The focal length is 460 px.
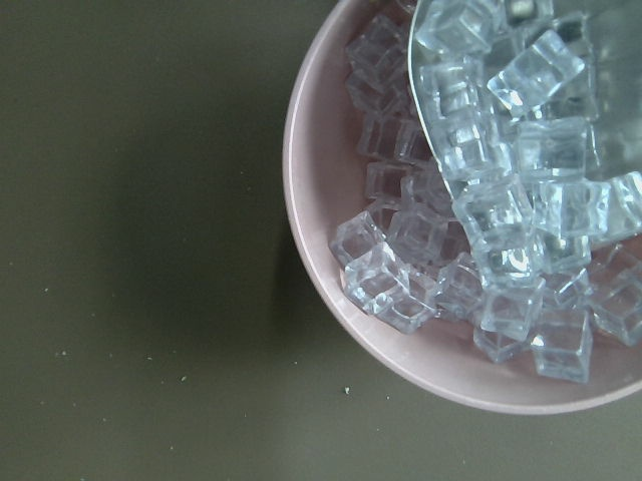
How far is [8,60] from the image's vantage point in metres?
0.276

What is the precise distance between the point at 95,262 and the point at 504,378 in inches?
9.23

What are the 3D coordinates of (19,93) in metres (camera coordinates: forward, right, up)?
(0.276, -0.181, 0.087)

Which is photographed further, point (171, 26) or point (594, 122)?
point (171, 26)

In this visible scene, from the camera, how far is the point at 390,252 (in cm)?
21.7

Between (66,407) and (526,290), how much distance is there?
0.269m

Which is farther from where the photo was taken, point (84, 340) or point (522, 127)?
point (84, 340)

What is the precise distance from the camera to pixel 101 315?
280 mm

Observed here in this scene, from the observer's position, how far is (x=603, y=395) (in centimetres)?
18.6

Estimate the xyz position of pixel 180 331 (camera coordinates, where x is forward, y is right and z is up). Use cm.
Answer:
(28.1, -8.6, -5.6)

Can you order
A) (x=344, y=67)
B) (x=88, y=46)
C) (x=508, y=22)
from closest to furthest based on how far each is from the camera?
(x=508, y=22) → (x=344, y=67) → (x=88, y=46)

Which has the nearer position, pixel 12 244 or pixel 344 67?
pixel 344 67

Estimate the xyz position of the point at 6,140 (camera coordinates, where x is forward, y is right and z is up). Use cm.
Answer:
(27.7, -18.9, 5.9)

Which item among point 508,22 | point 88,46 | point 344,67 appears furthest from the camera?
point 88,46

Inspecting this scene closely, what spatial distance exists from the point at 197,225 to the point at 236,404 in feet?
0.364

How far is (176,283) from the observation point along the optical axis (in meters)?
0.280

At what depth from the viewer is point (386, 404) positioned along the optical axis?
0.284 m

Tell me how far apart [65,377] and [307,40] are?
0.821ft

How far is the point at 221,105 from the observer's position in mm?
278

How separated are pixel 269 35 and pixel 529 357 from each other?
22.7cm

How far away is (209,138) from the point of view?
0.914 ft

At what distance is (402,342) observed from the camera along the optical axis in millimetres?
215

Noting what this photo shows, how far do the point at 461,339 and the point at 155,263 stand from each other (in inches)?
7.12
